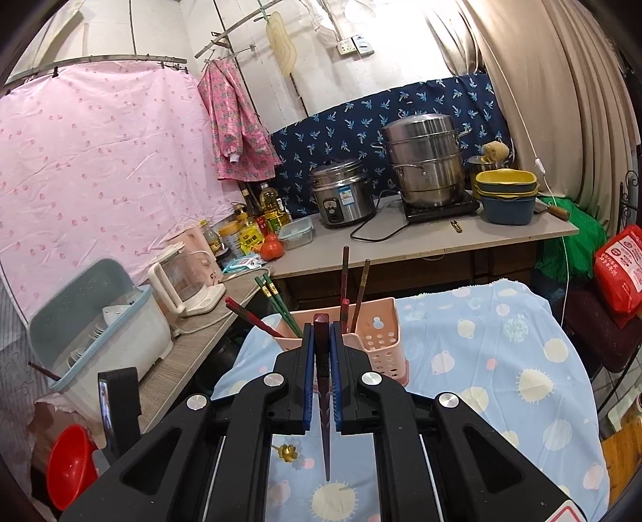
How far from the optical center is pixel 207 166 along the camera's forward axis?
109.8cm

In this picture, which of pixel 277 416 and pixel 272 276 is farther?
pixel 272 276

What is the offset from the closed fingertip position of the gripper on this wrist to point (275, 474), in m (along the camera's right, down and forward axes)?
(-0.075, 0.280, 0.155)

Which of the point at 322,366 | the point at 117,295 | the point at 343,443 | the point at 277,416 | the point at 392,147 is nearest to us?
the point at 277,416

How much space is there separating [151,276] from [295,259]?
51.8 cm

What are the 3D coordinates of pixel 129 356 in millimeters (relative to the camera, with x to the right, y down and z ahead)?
(-462, 206, 433)

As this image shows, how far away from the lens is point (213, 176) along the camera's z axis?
1.126 metres

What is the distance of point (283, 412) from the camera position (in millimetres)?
66

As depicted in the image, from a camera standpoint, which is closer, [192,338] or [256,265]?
[192,338]

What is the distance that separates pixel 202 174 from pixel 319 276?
30.97 inches

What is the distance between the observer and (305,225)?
1.029m

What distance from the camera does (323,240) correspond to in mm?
1004

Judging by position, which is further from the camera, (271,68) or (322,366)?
(271,68)

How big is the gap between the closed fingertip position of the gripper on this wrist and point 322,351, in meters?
0.016

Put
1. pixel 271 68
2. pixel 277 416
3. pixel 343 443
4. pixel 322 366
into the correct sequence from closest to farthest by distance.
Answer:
1. pixel 277 416
2. pixel 322 366
3. pixel 343 443
4. pixel 271 68

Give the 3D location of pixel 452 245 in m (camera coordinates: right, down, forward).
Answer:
(0.373, -0.072, 0.647)

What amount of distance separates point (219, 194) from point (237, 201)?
11.1 centimetres

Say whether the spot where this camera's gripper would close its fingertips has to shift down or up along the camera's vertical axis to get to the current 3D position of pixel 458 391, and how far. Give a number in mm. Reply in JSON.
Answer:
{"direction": "down", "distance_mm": 151}

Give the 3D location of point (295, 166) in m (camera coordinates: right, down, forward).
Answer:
(-0.144, -0.557, 1.250)

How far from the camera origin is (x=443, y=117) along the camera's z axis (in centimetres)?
64.1

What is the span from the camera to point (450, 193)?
0.770 meters

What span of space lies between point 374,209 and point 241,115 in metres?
0.818

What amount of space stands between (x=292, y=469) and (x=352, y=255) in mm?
637

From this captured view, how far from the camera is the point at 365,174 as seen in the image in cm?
98.4

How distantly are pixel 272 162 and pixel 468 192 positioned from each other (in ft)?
3.165

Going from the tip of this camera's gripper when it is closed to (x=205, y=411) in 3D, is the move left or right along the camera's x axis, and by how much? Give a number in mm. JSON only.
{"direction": "left", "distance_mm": 35}

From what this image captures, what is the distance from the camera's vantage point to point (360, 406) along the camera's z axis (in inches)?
2.69
